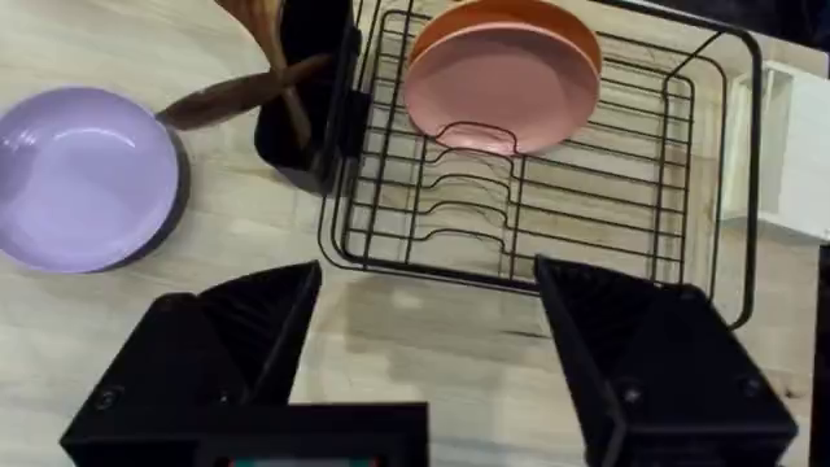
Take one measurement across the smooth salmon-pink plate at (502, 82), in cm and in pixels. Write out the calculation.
True span ≈ 17.3 cm
Opposite edges: (403, 88), (598, 88)
Span in pixels = 598 − 403 = 195 px
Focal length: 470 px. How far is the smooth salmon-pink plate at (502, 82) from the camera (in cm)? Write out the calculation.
Depth = focal length × true span ÷ span in pixels = 470 × 17.3 ÷ 195 = 41.7 cm
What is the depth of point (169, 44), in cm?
48.6
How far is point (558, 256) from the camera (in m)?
0.512
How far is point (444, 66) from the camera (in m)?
0.424
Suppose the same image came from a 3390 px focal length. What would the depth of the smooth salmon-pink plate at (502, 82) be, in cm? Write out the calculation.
Depth = focal length × true span ÷ span in pixels = 3390 × 17.3 ÷ 195 = 300.8 cm
